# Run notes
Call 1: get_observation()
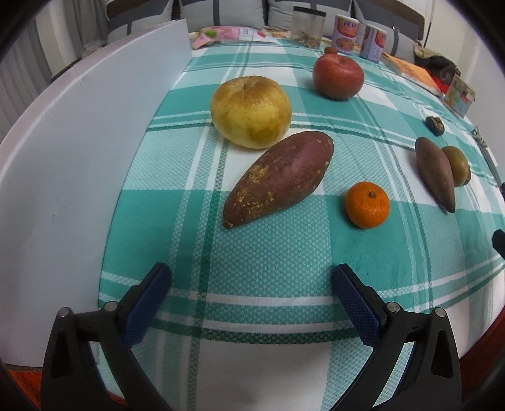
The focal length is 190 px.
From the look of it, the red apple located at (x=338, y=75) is 0.171 m from the camera.
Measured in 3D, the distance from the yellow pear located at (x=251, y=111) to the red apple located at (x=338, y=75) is 0.144 m.
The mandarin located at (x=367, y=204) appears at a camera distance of 0.108 m.
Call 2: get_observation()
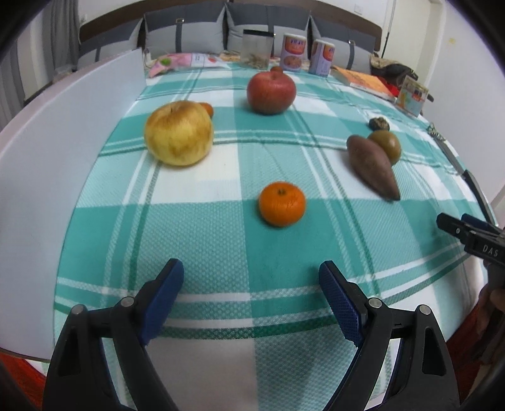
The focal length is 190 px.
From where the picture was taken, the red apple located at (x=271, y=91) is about 0.214 m away.
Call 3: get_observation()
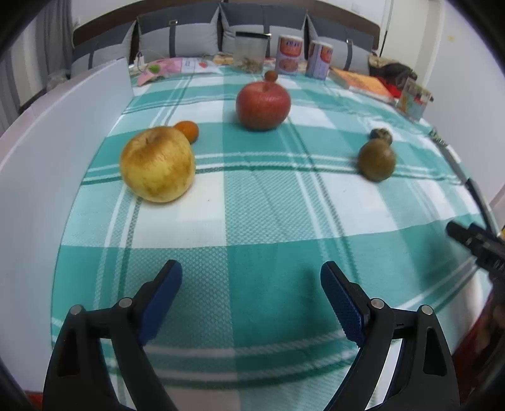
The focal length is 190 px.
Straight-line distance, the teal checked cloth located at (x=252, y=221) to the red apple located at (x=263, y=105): 0.135 m.
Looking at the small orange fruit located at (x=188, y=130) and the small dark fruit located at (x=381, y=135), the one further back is the small dark fruit.
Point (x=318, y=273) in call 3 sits 0.128 m from the camera.
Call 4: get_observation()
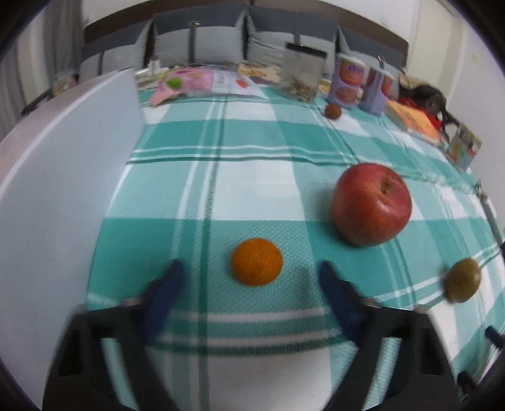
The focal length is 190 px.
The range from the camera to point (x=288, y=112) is 0.290 m.
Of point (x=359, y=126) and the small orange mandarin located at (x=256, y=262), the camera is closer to the small orange mandarin located at (x=256, y=262).
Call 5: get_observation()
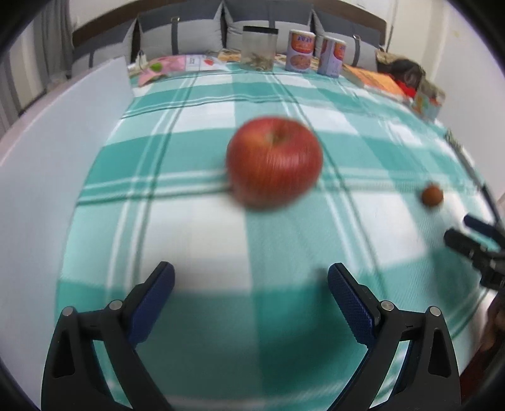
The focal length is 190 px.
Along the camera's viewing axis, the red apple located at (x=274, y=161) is 0.109 m out.
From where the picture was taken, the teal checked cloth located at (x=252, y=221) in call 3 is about 0.151 m away.
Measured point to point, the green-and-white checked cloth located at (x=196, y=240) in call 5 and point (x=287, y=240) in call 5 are 0.063 m apart.
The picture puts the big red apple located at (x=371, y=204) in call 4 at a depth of 0.112 m.
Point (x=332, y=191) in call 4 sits 0.181 m from the camera.
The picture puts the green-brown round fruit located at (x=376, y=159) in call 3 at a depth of 0.175 m.
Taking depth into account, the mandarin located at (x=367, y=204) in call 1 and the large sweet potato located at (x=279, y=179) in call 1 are 0.060 m apart.
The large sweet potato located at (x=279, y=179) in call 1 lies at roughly 0.109 m from the camera.
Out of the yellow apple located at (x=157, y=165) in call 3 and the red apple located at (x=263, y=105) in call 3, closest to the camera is the yellow apple.
